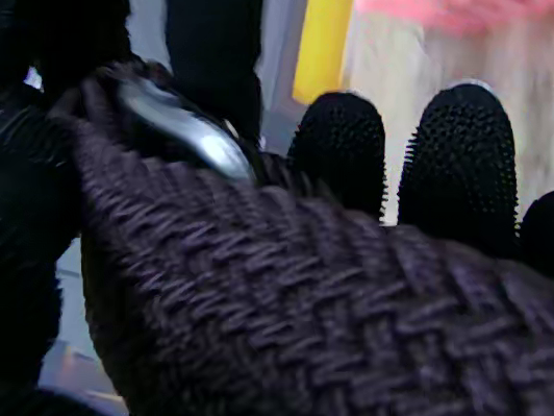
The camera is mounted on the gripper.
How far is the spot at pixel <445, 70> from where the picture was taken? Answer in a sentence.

I'd say 15.9 inches.

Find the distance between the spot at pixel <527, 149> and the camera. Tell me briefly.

11.7 inches or so.

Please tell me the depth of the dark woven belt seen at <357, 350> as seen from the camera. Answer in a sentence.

The camera is 2.2 inches from the dark woven belt seen at <357, 350>.

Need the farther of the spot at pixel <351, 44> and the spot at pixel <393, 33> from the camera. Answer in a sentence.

The spot at pixel <351, 44> is the farther one.

